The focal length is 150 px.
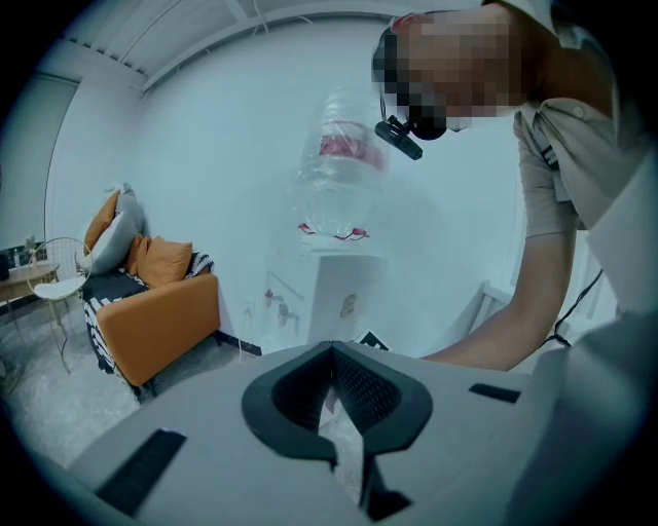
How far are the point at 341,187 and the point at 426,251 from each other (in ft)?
1.88

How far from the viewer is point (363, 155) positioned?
340 mm

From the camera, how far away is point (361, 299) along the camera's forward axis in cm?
41.4

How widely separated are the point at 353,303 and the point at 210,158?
3.871 feet

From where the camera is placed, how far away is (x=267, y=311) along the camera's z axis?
1.581 feet

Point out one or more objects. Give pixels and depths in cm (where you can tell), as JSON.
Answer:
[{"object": "dispenser", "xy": [343, 297], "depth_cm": 36.4}, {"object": "orange sofa", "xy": [155, 308]}, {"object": "small round table", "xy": [37, 271]}]

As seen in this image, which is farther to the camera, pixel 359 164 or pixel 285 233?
pixel 285 233

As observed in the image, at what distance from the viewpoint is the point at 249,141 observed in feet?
2.27

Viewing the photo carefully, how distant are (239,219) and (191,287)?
46.3 cm

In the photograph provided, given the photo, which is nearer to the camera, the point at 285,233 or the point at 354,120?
the point at 354,120

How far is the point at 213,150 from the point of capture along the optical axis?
724 millimetres

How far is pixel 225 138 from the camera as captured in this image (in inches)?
27.71

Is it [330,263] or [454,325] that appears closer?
[330,263]

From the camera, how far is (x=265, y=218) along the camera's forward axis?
2.476 ft

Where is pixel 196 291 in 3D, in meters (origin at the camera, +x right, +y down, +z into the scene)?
(-0.756, 0.162, 0.721)

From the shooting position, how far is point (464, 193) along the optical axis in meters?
0.61

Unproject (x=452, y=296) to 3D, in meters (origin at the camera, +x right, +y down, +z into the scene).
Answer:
(0.670, 0.182, 0.706)

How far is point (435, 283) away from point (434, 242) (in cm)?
20.8
